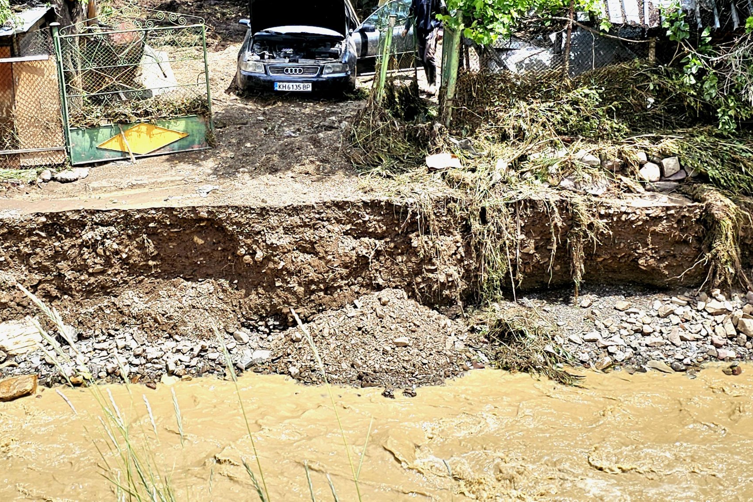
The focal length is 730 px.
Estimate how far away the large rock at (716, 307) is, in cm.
797.3
